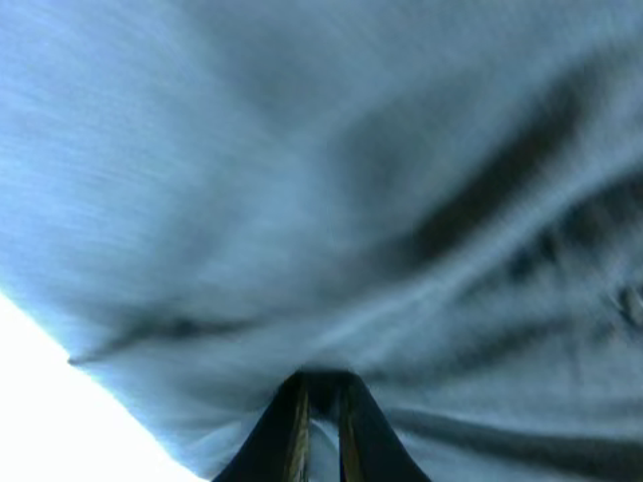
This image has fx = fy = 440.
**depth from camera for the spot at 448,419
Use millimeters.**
117

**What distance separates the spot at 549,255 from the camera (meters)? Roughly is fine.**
0.11

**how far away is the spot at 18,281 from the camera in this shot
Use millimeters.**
103

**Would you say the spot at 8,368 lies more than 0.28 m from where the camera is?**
no

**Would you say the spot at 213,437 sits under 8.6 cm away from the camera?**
no

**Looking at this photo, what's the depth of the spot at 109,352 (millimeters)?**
110

